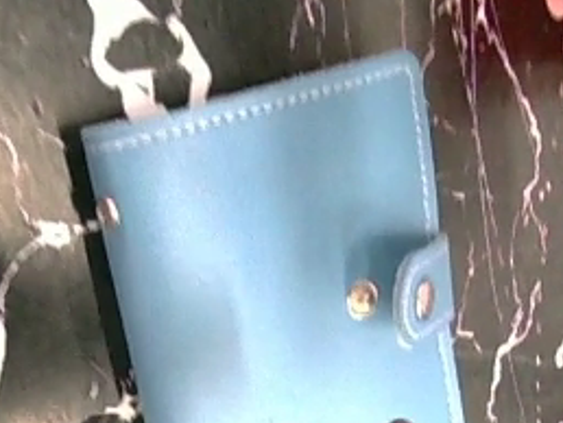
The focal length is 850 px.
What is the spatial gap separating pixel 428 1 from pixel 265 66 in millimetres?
50

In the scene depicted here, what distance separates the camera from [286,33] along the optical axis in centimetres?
20.2

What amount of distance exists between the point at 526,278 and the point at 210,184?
117 millimetres

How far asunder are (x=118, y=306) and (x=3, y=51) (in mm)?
55

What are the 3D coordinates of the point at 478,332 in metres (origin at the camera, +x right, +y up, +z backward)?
(0.057, -0.035, -0.243)

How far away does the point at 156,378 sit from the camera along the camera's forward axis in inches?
6.89

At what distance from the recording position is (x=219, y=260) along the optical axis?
6.98 inches

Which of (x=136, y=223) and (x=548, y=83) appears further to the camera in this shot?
(x=548, y=83)

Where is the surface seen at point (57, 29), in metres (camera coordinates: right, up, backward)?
(-0.045, 0.036, -0.175)

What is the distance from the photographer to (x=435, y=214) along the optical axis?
8.09 inches

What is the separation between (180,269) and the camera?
17.3 centimetres

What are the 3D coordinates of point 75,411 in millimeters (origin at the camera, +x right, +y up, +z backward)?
(-45, -44, -182)

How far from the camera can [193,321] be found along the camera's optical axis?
17.6 centimetres

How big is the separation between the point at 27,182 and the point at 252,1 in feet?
0.21

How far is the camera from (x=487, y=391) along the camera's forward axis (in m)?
0.25

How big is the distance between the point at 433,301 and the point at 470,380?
5.7 centimetres

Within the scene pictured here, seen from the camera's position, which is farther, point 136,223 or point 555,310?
point 555,310

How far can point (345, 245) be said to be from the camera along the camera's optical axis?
0.635ft

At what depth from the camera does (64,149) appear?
177 mm
